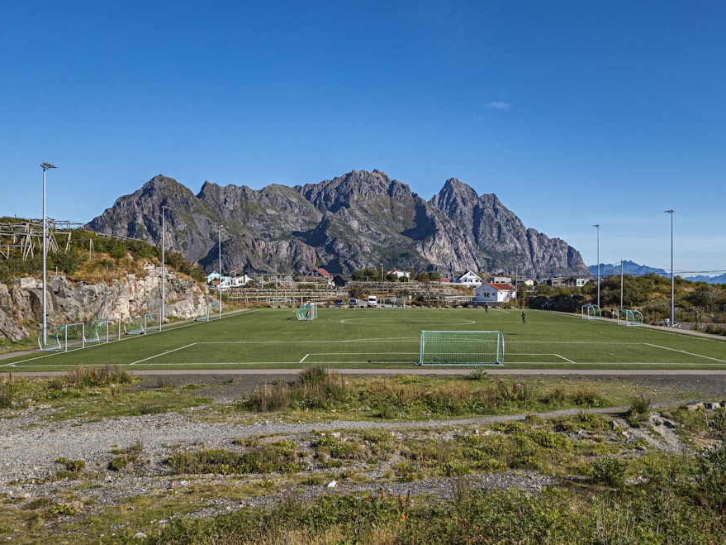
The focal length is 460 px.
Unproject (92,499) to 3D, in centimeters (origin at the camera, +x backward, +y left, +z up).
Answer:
(-817, 469, -394)

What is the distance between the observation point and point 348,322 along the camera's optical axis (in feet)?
146

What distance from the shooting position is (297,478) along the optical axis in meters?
9.03

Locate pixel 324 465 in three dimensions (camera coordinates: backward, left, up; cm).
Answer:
(-970, 81, -406)

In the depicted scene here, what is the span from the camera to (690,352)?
25.4 metres

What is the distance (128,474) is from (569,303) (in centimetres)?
6776

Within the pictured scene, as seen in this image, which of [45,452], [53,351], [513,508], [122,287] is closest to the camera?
[513,508]

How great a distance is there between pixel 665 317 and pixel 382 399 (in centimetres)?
4557

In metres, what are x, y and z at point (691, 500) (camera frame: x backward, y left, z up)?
(-7.01, -5.18, -3.59)

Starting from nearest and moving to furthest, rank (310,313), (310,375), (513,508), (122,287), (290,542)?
(290,542)
(513,508)
(310,375)
(122,287)
(310,313)

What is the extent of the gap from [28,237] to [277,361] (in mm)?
27633

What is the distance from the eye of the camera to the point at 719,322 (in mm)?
44034

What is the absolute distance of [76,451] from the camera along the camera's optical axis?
10.4 m

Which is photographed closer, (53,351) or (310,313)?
(53,351)

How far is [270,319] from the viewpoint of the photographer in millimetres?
49321

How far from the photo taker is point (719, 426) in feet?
26.2

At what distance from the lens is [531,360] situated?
74.5 feet

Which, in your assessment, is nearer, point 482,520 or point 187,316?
point 482,520

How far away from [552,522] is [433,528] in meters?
1.60

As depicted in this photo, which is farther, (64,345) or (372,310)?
(372,310)

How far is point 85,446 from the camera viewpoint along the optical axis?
10.8 m

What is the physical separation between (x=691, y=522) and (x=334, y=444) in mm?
6811

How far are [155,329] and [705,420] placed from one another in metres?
38.2
